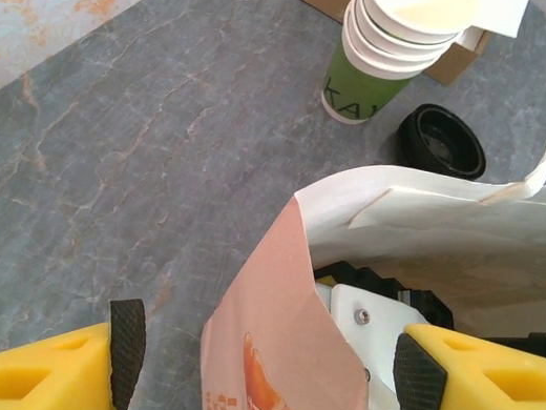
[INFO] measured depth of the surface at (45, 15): 0.359 m
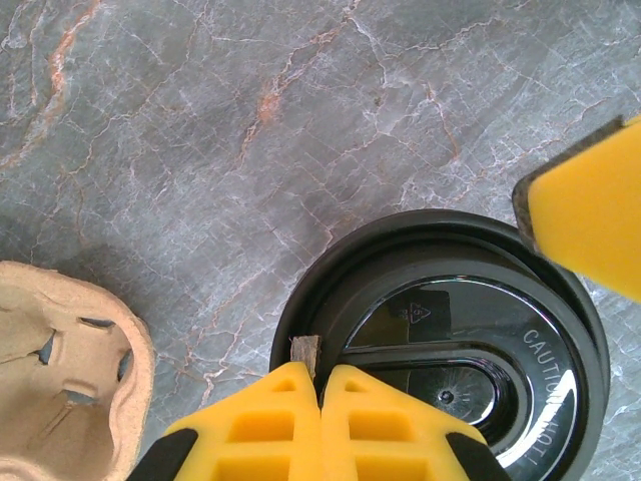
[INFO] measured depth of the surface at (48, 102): 0.209 m
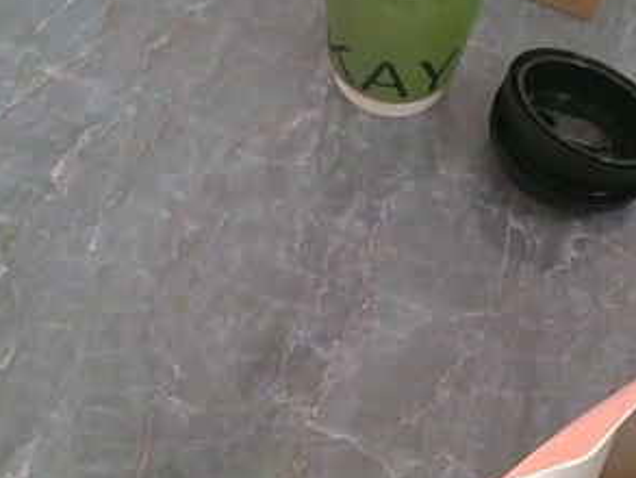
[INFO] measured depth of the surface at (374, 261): 0.400 m
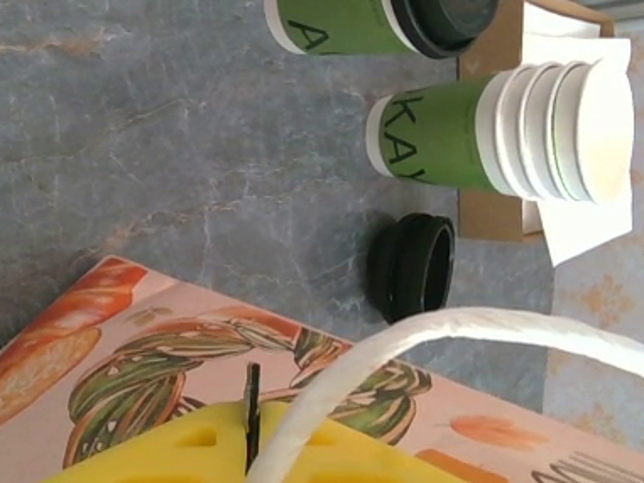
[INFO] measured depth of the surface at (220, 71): 0.381 m
